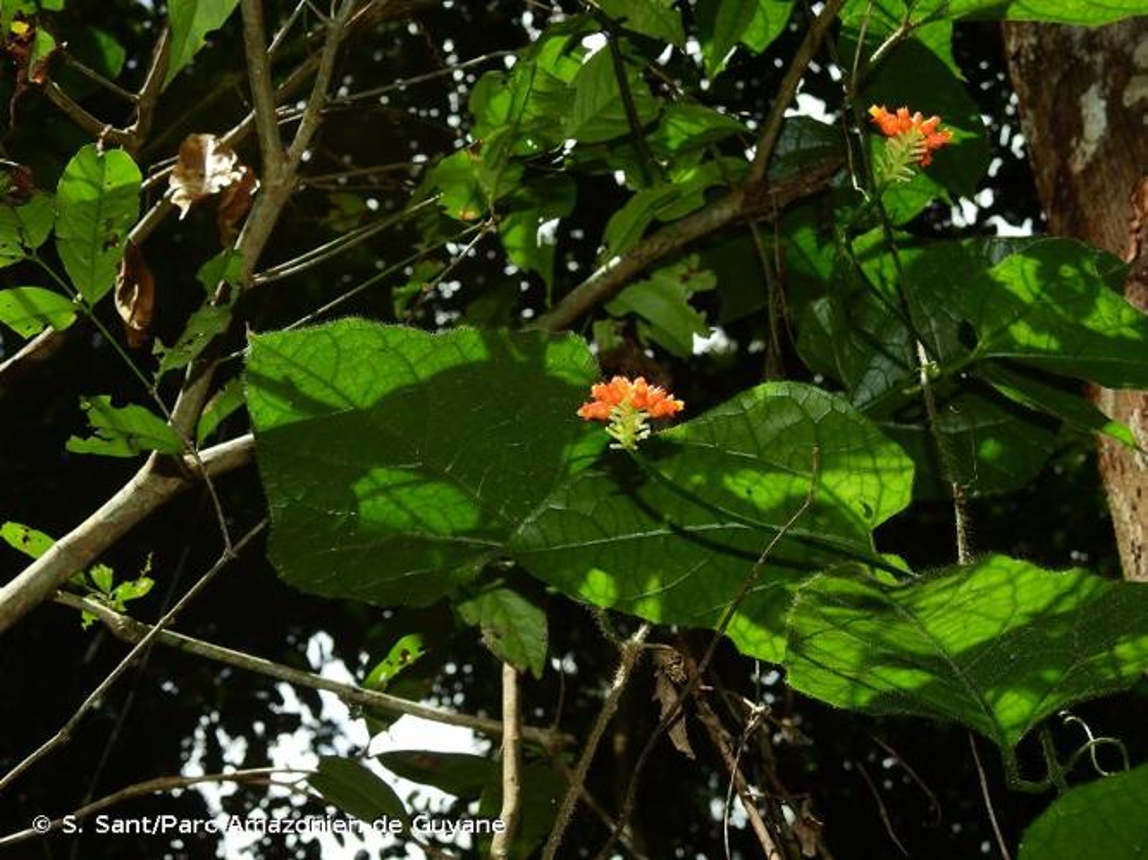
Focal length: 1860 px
the withered leaf near (670, 697) distance to camera: 75.5 cm
the dried brown leaf near (135, 296) width, estimated: 1.5 cm
the withered leaf near (670, 697) overall length: 4.3 cm
the dried brown leaf near (135, 296) max extent: 4.3 cm
the thin twig near (298, 675) camera distance: 74.5 cm
the thin twig near (298, 675) span across: 0.7 cm
